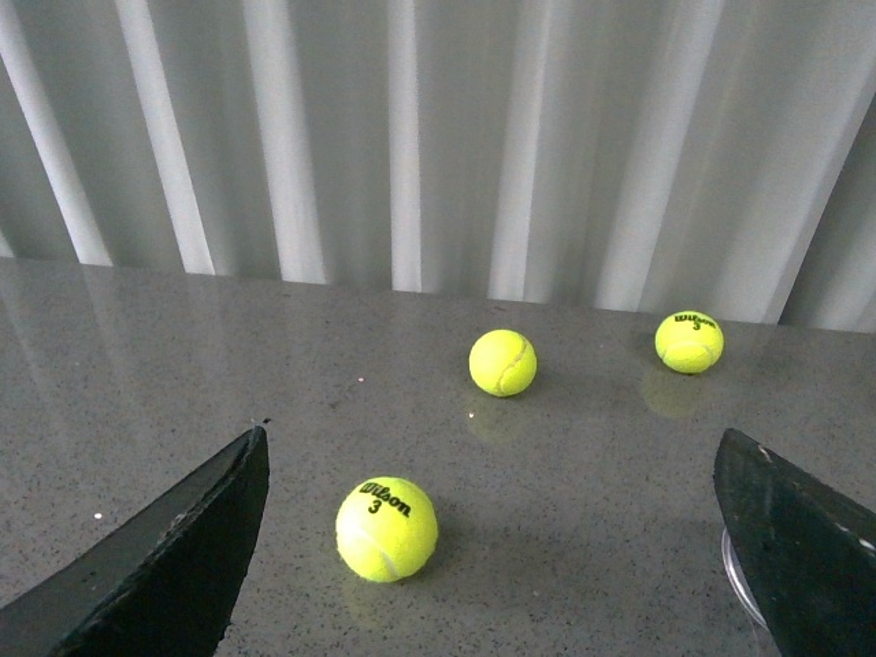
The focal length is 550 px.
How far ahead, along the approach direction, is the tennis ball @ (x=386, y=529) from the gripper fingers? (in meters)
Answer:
Estimated 0.163 meters.
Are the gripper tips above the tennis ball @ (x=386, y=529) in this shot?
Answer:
Yes.
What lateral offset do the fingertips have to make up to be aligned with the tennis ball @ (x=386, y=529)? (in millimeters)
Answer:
Close to 41 millimeters to the left.
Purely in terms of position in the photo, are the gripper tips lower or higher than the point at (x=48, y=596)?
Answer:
In the photo, the gripper tips appear higher than the point at (x=48, y=596).
